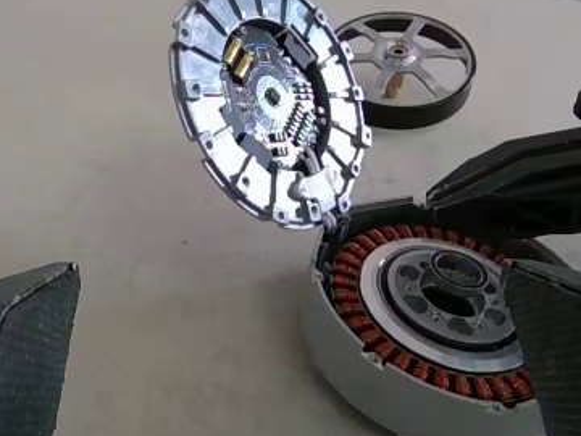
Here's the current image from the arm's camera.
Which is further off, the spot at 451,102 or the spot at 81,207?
The spot at 451,102 sits farther back.
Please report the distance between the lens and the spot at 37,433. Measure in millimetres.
That's 80 millimeters.
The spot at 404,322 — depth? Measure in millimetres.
Roughly 187 millimeters.
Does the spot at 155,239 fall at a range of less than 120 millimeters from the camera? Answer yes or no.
No.
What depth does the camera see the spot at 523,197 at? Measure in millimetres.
Maybe 196 millimeters.
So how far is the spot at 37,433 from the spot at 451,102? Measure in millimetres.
I get 295 millimeters.
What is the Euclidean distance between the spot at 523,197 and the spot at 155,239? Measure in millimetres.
Just about 124 millimeters.
